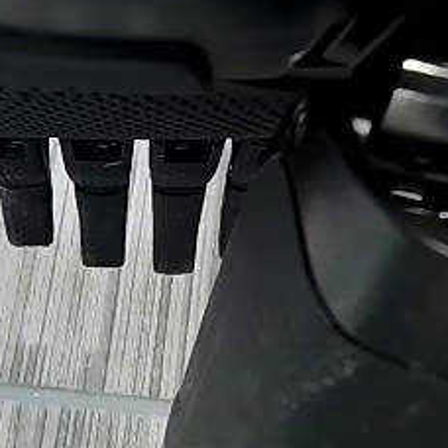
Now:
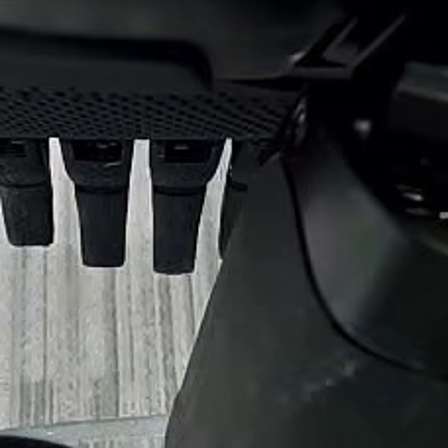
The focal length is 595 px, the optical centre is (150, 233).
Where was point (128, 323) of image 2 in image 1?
[125, 310]
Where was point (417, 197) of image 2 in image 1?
on the gripper
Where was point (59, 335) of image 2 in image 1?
[59, 307]
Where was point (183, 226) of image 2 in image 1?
on the gripper
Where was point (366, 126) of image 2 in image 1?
on the gripper
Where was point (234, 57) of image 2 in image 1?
on the gripper
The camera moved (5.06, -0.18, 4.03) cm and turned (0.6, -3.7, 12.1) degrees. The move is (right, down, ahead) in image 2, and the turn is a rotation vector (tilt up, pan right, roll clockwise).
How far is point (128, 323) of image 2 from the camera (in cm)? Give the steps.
In image 1: (125, 310)
Lens distortion: small
Without the rotation = (125, 310) rotated by (-0.6, 3.7, -12.1) degrees = (181, 316)
Parallax in x = 181 - 128 = 53 px
Pixels from centre = 181 - 150 = 31 px
Depth = (focal length · move right - pixels from centre · move ahead) / parallax = (595 · 5.06 - 31 · 4.03) / 53 = (3010.7 - 124.93) / 53 = 2885.77 / 53 = 54.4 cm
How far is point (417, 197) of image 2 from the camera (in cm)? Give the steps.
In image 1: it moves with the camera, so can't triangulate
Depth by eye ≈ 6.0 cm
